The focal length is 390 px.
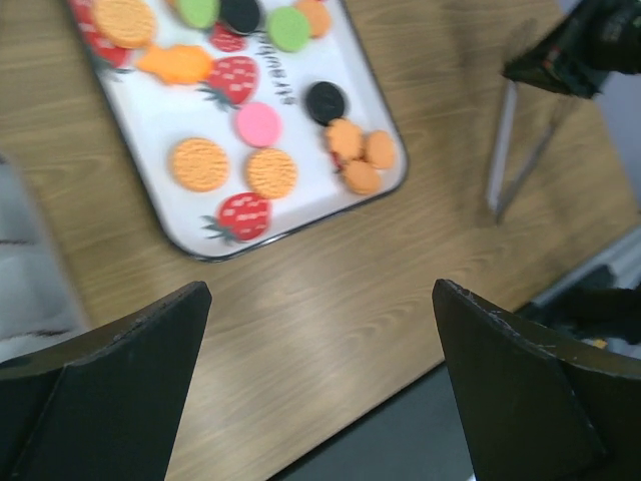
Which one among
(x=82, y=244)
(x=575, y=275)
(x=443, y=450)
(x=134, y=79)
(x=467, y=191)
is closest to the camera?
(x=82, y=244)

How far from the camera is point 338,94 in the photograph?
0.407 meters

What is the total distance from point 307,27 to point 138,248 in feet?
0.905

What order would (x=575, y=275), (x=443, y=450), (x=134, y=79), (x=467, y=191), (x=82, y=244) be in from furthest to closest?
1. (x=575, y=275)
2. (x=467, y=191)
3. (x=443, y=450)
4. (x=134, y=79)
5. (x=82, y=244)

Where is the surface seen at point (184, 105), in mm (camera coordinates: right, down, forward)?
(-125, -123, 348)

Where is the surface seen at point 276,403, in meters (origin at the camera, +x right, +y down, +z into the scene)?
(-0.042, 0.143, 0.349)

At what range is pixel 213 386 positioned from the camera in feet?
1.080

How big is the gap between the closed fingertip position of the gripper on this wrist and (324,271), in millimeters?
237

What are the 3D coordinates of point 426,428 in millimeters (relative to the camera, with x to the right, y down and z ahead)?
(107, 193, 406)

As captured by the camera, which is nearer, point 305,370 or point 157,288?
point 157,288

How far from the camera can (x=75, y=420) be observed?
0.235ft

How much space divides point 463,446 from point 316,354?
202 mm

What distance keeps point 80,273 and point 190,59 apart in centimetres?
20.3

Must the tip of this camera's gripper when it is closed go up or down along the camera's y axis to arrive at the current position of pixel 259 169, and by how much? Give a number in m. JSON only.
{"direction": "up", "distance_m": 0.085}

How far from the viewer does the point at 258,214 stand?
0.363 meters

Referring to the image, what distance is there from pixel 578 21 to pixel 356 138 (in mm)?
237

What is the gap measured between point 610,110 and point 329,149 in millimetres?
569

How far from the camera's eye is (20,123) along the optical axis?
11.72 inches

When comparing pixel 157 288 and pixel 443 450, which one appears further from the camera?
pixel 443 450

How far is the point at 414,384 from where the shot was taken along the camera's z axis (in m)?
0.411

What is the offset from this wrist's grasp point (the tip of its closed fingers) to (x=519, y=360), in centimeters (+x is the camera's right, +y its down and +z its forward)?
(4.5, 0.8, -6.3)

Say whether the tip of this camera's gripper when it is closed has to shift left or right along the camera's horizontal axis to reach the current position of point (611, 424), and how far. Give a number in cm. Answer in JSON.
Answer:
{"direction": "right", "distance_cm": 4.6}

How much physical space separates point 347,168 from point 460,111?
8.21 inches

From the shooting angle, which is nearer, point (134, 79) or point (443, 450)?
point (134, 79)

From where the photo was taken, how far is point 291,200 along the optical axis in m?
0.379

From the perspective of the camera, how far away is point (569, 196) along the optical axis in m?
0.569

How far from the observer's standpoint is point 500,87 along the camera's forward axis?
0.539 metres
